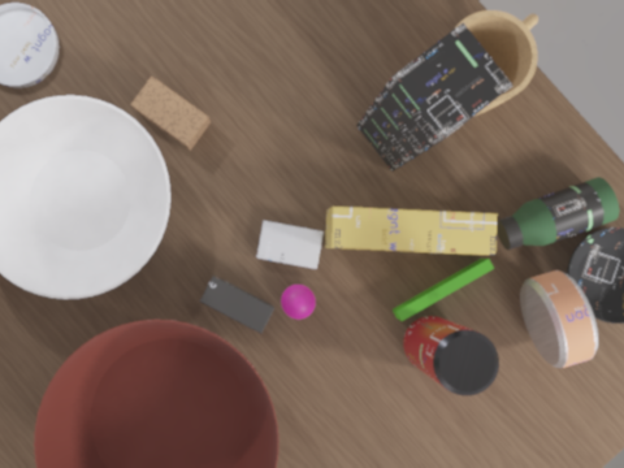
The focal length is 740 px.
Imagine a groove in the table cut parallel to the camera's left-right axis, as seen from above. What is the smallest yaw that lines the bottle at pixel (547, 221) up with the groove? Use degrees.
20

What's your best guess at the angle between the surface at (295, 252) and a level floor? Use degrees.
0

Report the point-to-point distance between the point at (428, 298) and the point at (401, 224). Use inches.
3

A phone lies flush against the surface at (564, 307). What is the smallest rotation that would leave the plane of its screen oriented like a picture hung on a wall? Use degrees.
68

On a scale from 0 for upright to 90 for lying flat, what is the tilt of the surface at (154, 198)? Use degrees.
45

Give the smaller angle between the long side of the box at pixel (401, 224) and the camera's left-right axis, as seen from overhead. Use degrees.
2

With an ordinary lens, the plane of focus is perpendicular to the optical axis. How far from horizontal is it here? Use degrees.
4

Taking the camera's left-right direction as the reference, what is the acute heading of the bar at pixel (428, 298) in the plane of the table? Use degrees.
30

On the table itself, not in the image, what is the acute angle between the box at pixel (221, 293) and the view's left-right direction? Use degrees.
27

